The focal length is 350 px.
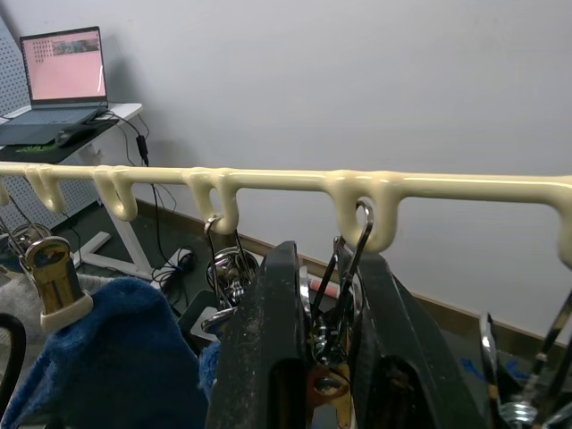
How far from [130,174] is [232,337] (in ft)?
0.222

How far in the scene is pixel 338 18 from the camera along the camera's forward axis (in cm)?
73.1

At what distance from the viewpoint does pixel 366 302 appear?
7.1 cm

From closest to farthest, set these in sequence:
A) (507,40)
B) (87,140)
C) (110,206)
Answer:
1. (110,206)
2. (507,40)
3. (87,140)

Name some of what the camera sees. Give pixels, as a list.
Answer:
- unfilled metal clip (344, 267)

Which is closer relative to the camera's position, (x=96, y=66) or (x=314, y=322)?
(x=314, y=322)

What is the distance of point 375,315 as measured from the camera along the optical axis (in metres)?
0.067

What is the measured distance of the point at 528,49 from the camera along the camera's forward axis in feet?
1.986

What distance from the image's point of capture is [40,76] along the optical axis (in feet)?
3.593

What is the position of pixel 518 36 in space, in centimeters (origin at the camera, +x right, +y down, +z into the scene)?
(40.4, -30.4, 60.2)

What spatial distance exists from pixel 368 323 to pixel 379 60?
2.533 ft

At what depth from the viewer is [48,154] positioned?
0.881m

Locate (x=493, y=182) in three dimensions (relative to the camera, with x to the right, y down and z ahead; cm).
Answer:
(4.0, -0.5, 6.6)

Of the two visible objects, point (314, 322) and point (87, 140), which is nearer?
point (314, 322)

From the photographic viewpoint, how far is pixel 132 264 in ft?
4.146

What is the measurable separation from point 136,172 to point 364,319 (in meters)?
0.081

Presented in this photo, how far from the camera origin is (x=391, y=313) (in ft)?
0.224
